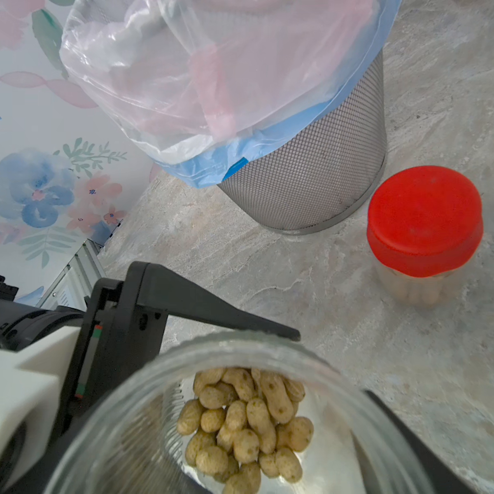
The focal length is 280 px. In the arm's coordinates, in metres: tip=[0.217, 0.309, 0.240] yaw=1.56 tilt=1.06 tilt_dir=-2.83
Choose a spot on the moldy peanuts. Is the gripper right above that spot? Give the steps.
Moldy peanuts: at (247, 424)
Spot straight below the gripper: (246, 405)
Gap right in the picture ≈ 0.001 m
Gap up in the picture ≈ -0.005 m
Picture right, in the arm's axes = (cos(yaw), sin(yaw)) = (cos(1.56), sin(1.56)) = (0.011, 1.000)
Picture up, in the arm's axes = (-sin(yaw), cos(yaw)) = (-1.000, 0.011)
Move = gap right × picture right + gap up × picture up = 0.001 × (0.011, 1.000) + (-0.005) × (-1.000, 0.011) = (0.005, 0.001) m
Target = tip + move = (0.217, 0.309) + (0.005, 0.001) = (0.222, 0.310) m
Length of the move = √(0.005² + 0.001²) = 0.005 m
Lined up (within 0.02 m)? 0.005 < 0.02, so yes
